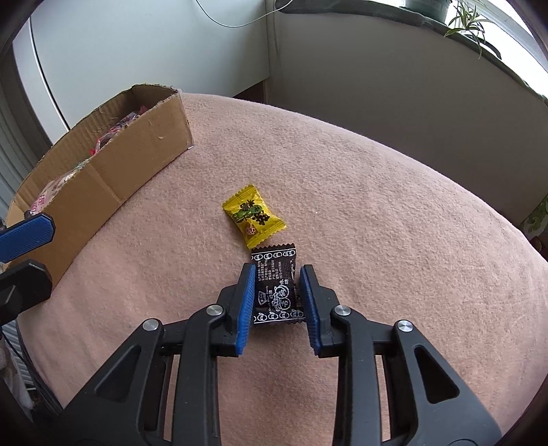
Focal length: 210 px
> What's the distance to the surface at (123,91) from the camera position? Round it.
21 centimetres
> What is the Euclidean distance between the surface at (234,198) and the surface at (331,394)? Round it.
15 centimetres
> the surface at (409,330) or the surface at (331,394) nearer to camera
the surface at (409,330)
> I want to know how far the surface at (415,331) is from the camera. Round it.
6 centimetres
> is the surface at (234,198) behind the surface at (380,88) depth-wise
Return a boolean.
false
